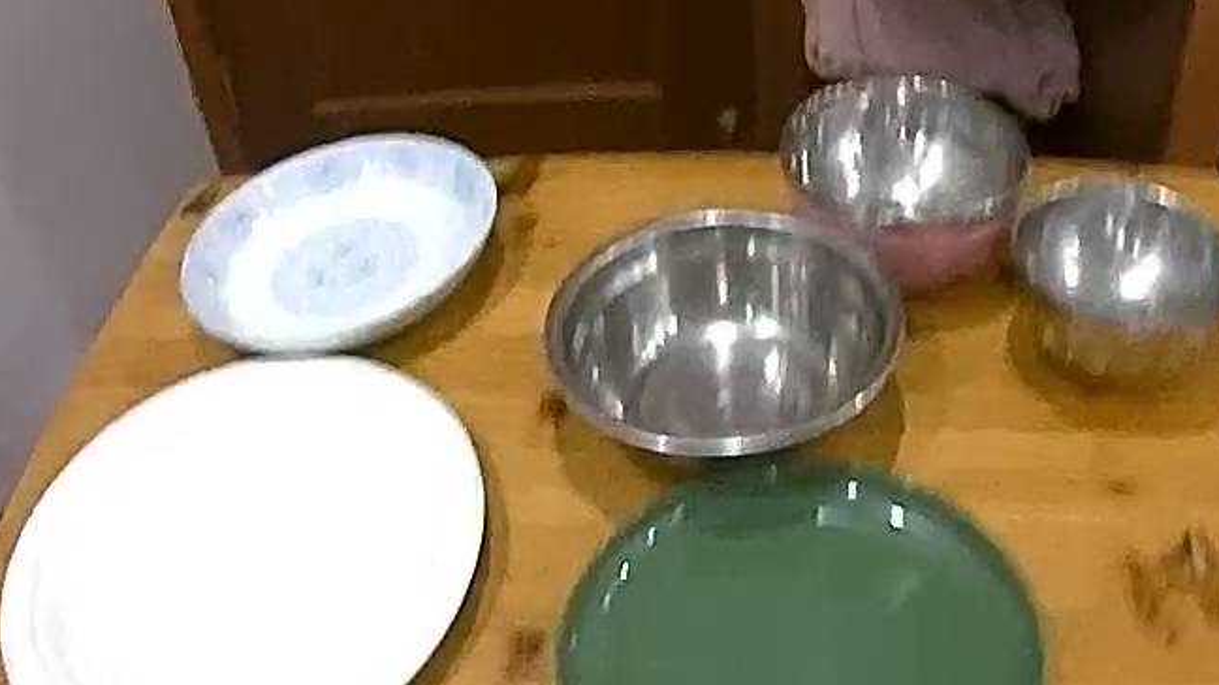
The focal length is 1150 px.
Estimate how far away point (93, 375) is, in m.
0.56
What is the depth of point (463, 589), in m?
0.44
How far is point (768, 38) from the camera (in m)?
1.49
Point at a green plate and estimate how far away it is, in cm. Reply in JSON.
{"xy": [794, 663], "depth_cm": 42.2}
